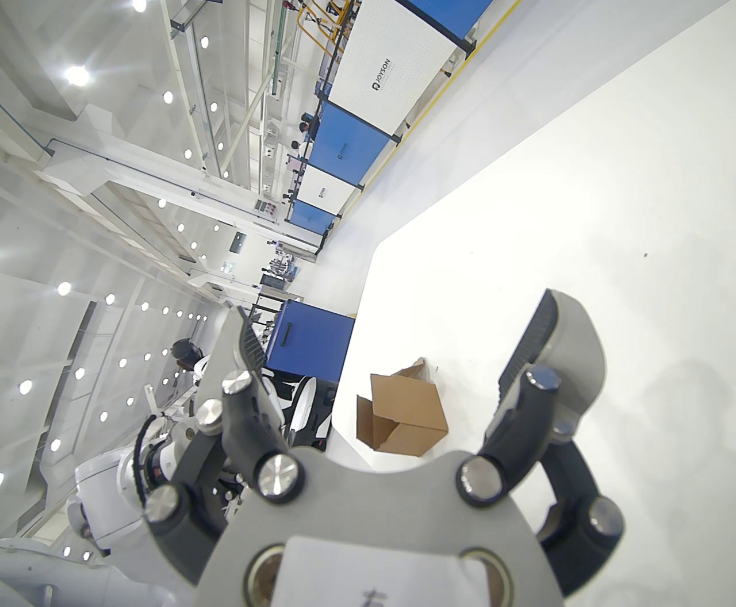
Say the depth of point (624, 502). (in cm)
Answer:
approximately 20.0 centimeters
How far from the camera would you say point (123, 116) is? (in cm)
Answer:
approximately 333.1 centimeters
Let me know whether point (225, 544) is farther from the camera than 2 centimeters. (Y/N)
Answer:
Y
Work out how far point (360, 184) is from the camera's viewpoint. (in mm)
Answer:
approximately 5133 millimeters
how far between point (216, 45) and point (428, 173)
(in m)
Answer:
approximately 4.480 meters
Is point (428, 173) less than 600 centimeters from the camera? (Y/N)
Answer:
Y
